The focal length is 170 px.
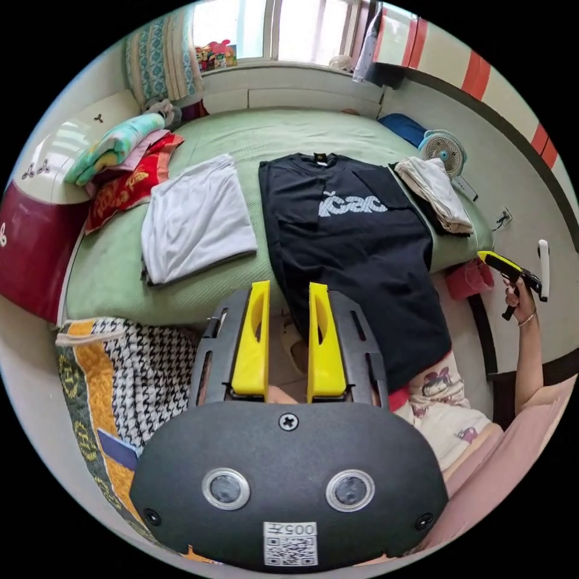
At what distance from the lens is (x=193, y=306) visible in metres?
0.356

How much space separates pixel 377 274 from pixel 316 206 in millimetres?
260

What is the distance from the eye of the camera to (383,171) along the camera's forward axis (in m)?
0.541

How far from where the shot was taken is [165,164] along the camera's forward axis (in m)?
0.490

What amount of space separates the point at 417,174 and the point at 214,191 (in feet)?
2.330

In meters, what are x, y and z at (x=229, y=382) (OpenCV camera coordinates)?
(-0.027, 0.038, 0.063)

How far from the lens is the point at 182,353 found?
18.69 inches

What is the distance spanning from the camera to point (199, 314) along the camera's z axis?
0.368 m

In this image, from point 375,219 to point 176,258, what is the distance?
1.804ft

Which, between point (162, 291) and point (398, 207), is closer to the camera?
point (162, 291)

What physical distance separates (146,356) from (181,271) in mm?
263

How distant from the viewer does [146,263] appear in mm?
296

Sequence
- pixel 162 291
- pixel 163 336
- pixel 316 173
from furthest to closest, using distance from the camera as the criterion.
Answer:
1. pixel 316 173
2. pixel 163 336
3. pixel 162 291

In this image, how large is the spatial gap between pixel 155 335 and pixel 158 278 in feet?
0.652

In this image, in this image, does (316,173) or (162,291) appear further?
(316,173)

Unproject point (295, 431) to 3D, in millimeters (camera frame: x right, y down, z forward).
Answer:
(1, 45, 44)

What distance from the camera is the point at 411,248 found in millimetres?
420

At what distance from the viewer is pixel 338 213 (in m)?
0.445

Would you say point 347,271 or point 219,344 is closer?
point 219,344

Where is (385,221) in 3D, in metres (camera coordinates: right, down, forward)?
(0.288, -0.225, 0.448)

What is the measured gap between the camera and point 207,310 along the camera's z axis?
14.49 inches

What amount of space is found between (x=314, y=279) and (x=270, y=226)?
0.574 ft

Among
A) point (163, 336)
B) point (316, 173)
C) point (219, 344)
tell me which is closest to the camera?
point (219, 344)
